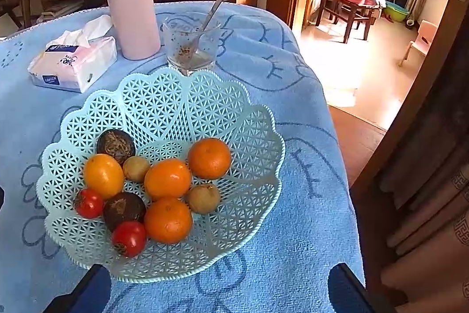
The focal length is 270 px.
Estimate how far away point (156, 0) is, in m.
1.136
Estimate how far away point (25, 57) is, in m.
0.401
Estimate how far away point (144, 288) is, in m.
0.210
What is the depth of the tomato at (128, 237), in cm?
20.2
